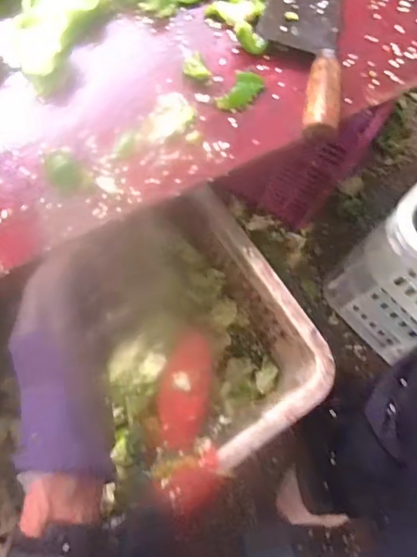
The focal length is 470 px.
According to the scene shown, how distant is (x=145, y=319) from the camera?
1.827ft

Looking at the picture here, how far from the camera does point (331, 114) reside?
16.42 inches

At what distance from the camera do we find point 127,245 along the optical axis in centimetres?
56.0

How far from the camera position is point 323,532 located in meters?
0.570

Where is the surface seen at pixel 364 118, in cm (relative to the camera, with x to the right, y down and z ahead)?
(16.1, -16.9, 48.0)

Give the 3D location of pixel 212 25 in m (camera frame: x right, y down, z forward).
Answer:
(0.004, -0.268, 0.462)

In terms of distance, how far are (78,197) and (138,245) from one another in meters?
0.161

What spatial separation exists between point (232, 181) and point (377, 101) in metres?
0.174

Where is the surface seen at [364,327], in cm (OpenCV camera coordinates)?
(22.9, 6.4, 74.1)

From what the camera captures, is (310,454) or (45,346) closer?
(45,346)

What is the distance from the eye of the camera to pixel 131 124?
43.0 centimetres

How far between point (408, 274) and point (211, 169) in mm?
276

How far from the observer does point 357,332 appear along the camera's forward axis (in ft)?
2.478

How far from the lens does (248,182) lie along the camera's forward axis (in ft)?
1.456

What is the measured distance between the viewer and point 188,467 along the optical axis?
42.6 centimetres

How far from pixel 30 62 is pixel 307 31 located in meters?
0.283

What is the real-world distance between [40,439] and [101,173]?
22.7cm

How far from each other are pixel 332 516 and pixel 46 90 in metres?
0.537

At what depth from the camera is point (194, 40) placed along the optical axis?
460 mm
